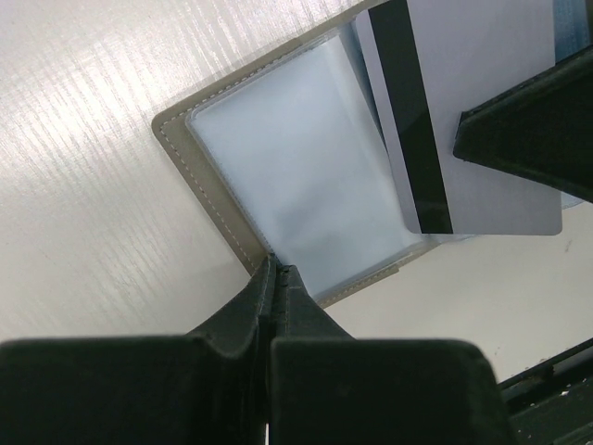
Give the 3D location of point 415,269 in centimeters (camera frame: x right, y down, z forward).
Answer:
(5.4, 2.0, 16.9)

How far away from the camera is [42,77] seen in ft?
0.387

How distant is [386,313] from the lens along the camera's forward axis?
0.572ft

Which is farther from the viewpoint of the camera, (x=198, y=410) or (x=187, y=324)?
(x=187, y=324)

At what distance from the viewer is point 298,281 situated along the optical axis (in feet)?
0.393

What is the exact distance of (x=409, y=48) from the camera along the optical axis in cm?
11.6

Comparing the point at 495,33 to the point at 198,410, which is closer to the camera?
the point at 198,410

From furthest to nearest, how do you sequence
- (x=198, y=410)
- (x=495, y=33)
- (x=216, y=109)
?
1. (x=216, y=109)
2. (x=495, y=33)
3. (x=198, y=410)

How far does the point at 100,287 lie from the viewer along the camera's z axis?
0.146 metres

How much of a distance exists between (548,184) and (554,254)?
0.311ft

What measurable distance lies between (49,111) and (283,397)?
0.134 meters

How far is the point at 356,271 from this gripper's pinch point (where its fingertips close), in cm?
3.5

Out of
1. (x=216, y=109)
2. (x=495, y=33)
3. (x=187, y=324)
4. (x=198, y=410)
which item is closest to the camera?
(x=198, y=410)

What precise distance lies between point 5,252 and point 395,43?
159 millimetres

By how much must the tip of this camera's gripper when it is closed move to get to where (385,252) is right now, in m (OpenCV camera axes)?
(0.045, -0.007, 0.013)

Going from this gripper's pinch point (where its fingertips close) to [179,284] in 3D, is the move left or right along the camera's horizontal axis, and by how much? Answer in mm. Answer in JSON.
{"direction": "left", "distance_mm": 44}

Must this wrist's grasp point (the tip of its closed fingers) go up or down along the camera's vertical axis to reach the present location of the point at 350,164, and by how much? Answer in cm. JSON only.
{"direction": "up", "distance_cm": 4.4}

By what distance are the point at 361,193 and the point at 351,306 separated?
0.054 meters

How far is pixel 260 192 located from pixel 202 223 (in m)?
0.026

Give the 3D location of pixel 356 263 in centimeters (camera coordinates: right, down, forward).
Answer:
(2.5, 1.6, 16.1)

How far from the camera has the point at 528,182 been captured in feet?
0.391

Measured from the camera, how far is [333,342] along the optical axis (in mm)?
34

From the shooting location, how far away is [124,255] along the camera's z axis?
14.3 cm

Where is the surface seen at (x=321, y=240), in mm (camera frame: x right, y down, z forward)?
(9, 6, 155)

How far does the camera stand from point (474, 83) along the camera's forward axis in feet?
0.372

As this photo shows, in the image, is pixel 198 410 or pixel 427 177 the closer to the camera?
pixel 198 410

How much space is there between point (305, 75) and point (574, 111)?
0.083 meters
